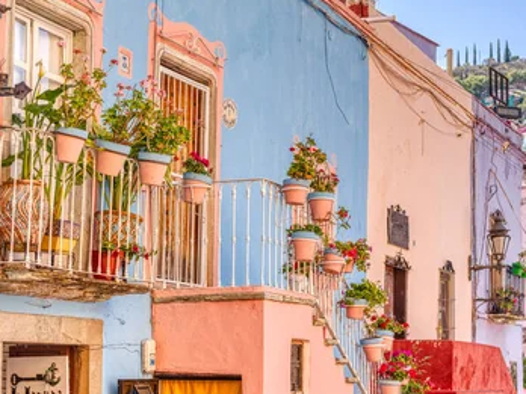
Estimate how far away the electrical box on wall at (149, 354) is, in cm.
1025.8
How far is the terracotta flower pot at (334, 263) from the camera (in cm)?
1226.6
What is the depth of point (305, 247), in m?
11.164
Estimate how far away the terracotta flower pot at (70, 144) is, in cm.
818.0
